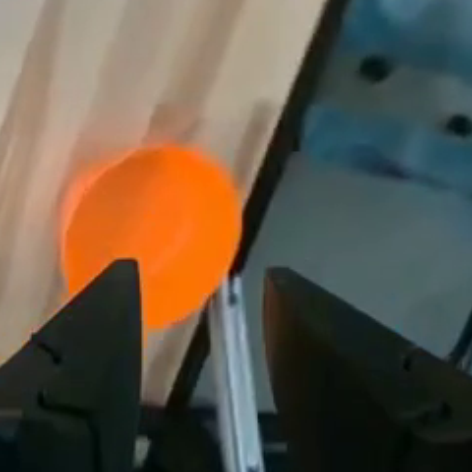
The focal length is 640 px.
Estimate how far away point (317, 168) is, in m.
1.51
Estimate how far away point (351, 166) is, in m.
1.22
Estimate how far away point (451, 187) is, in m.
0.99
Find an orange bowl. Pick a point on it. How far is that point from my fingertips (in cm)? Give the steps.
Where the fingertips would meet: pixel (212, 292), depth ≈ 11.0 cm
Orange bowl: pixel (150, 211), depth ≈ 42.4 cm
Forward = object depth - fingertip depth = 42.4 - 11.0 = 31.4 cm
Right of the fingertips ≈ -1.2 cm
Down from the fingertips ≈ 0.1 cm
Straight-line distance = √(forward² + right² + down²) = √(31.4² + (-1.2)² + 0.1²) = 31.4 cm
